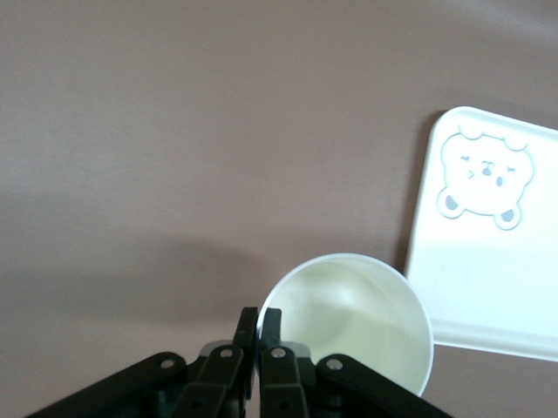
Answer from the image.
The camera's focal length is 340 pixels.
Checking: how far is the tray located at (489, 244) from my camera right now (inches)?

12.8

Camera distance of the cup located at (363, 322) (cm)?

20.2

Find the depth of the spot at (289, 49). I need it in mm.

296

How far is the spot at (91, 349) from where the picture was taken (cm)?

27.4

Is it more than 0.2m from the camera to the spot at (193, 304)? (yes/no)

Yes.

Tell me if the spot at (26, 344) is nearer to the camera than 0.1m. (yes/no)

No.

